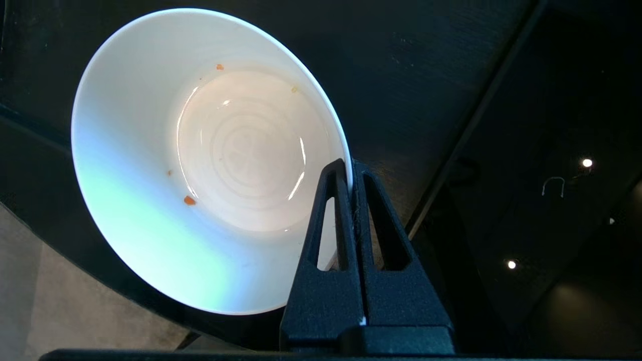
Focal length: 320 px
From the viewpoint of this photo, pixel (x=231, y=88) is 0.173 metres away.
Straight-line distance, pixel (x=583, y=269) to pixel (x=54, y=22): 0.442 metres.
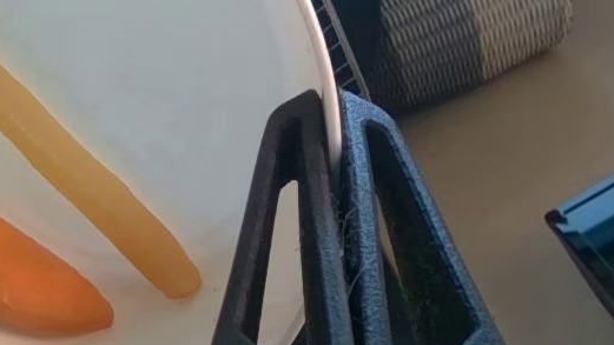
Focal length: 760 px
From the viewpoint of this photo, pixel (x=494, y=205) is 1.071 metres away.
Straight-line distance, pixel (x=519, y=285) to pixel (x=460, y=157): 0.261 metres.
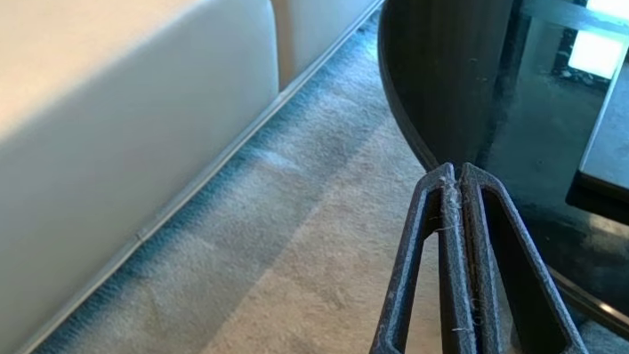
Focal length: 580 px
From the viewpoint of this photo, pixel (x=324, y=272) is 0.985 metres away.
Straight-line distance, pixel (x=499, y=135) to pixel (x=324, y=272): 0.509 metres.
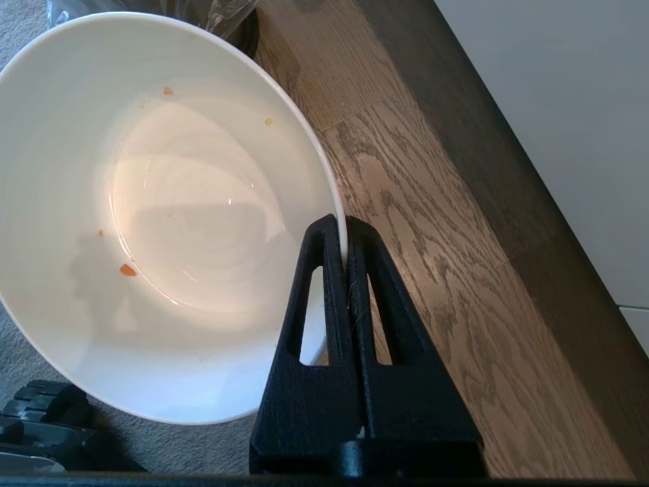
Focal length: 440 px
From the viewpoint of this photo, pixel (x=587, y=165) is 0.480 metres away.
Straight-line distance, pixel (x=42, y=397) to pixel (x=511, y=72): 0.688 metres.
